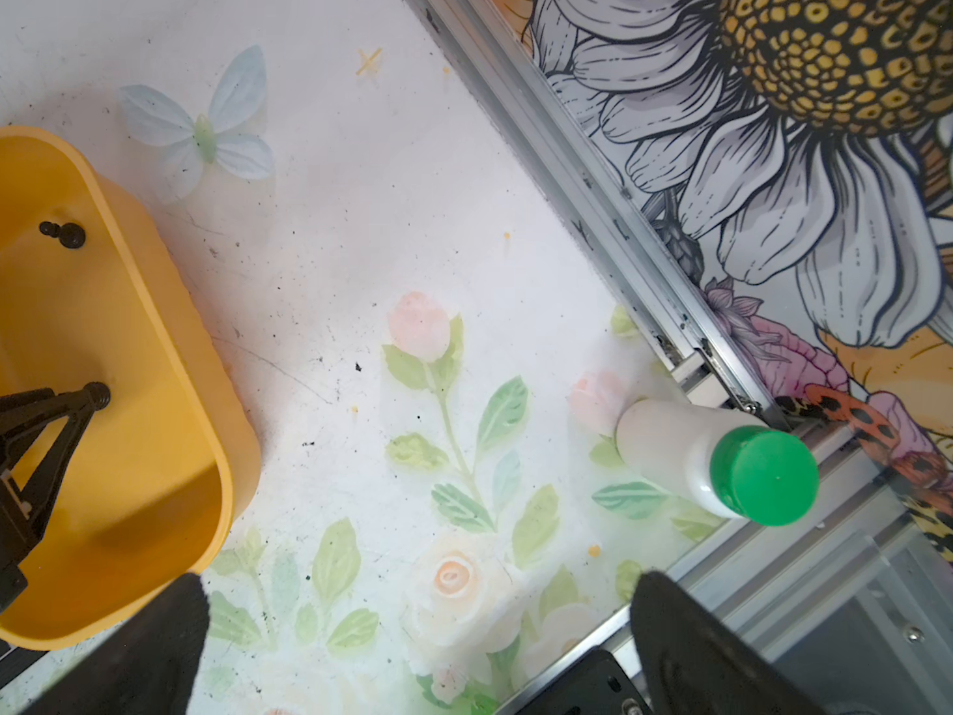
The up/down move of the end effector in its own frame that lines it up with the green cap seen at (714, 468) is 2 inches down.
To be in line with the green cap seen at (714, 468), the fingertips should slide 6 inches right.
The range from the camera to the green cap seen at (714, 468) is 8 inches.
